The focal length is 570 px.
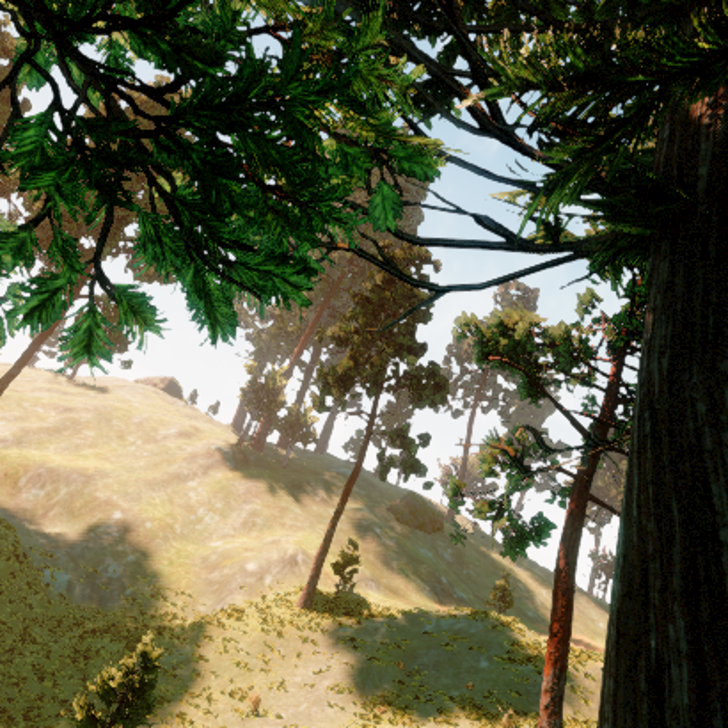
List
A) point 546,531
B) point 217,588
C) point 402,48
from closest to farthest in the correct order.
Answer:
point 402,48 < point 546,531 < point 217,588

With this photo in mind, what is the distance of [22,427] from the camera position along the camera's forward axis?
156ft

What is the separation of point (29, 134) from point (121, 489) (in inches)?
1856

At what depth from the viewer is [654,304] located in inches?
225

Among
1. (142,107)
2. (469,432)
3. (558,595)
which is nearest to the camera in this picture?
(558,595)

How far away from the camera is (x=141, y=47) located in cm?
226

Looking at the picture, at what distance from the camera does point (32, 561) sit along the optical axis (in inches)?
1248

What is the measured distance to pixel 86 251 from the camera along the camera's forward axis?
1737 inches

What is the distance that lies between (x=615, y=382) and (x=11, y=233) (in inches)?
678

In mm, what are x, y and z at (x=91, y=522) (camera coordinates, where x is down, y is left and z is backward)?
(10989, 19182, -38974)

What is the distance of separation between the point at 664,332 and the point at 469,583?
172 ft

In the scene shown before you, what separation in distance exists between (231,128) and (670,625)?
15.1 ft

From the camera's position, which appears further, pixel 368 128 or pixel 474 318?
pixel 474 318

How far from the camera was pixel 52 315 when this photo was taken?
159cm

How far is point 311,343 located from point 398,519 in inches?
1161

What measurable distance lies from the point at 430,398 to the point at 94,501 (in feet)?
85.7

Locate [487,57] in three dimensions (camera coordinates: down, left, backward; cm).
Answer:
(-184, -72, -333)

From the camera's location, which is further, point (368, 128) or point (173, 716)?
point (173, 716)

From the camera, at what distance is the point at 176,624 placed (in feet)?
103

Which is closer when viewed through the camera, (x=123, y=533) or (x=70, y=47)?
(x=70, y=47)

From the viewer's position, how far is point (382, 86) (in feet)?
5.67

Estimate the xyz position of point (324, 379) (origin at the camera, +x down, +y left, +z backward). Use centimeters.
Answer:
(79, 261, -3469)

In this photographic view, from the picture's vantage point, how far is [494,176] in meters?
5.59
